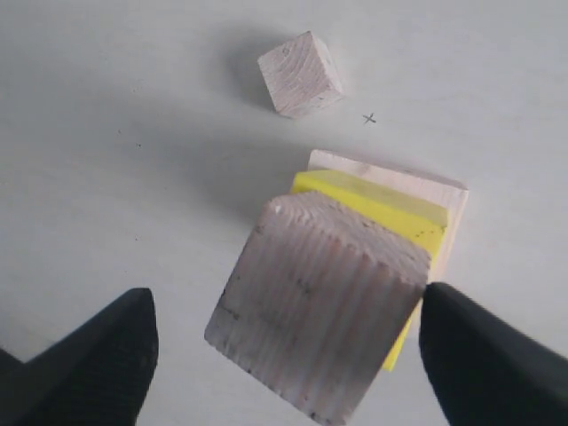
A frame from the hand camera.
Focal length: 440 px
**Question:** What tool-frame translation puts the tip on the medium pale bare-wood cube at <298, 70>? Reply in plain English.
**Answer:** Getting the fingertips onto the medium pale bare-wood cube at <298, 70> requires moving 0.4 inches to the right, 2.0 inches up and 7.2 inches forward.

